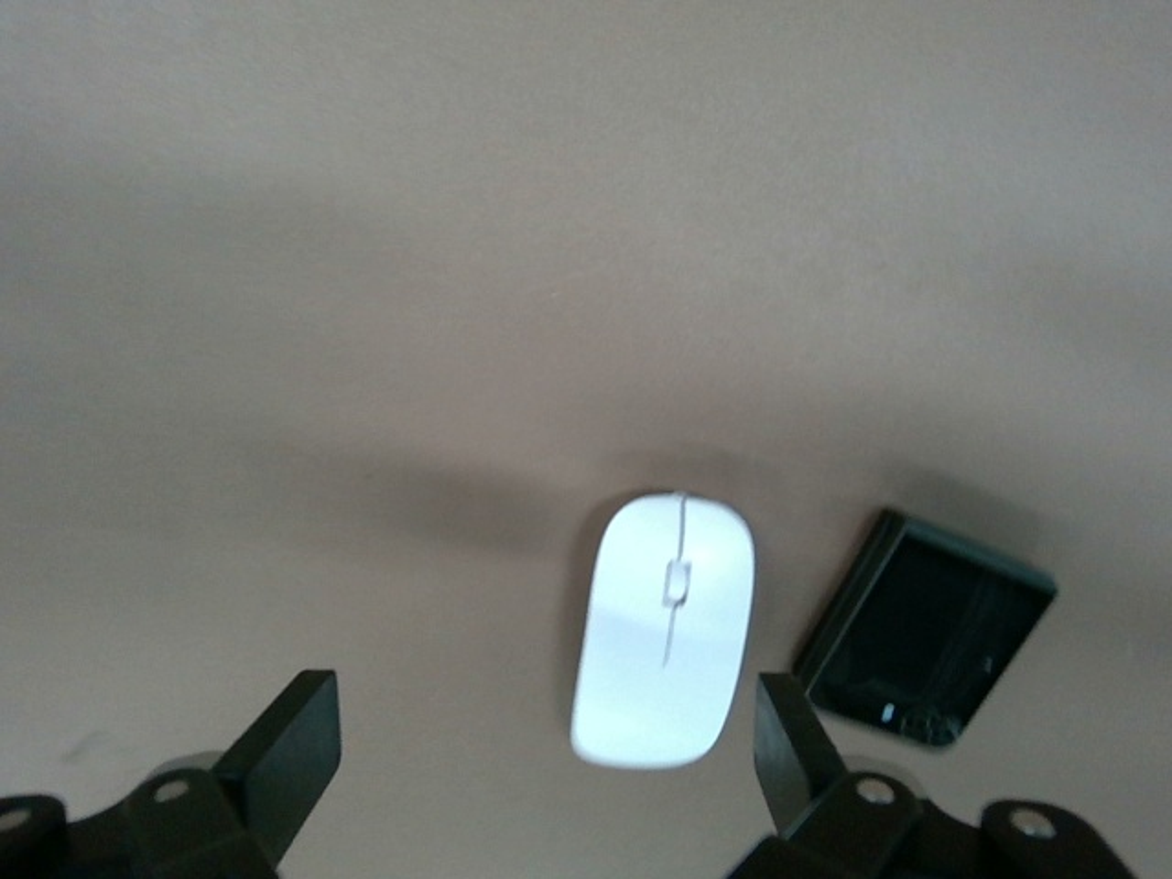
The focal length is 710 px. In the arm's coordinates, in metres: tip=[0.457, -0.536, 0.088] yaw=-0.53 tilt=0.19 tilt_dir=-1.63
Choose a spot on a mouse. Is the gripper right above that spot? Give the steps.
Mouse: pixel (669, 605)
Going straight down, the gripper lands at: (538, 553)
Offset right in the image ≈ 0.043 m
Offset up in the image ≈ -0.013 m
Image right, in the arm's axes = (cos(yaw), sin(yaw)) = (cos(-0.53), sin(-0.53)) = (0.863, -0.506)
Image up, in the arm's axes = (-sin(yaw), cos(yaw)) = (0.506, 0.863)
Move = offset right * image right + offset up * image up = 0.043 * (0.863, -0.506) + (-0.013) * (0.506, 0.863) = (0.031, -0.033) m
New position = tip + move = (0.457, -0.536) + (0.031, -0.033) = (0.488, -0.569) m
Length of the move = sqrt(0.031^2 + (-0.033)^2) = 0.045 m
Lined up (within 0.02 m)? 0.045 >= 0.02, so no
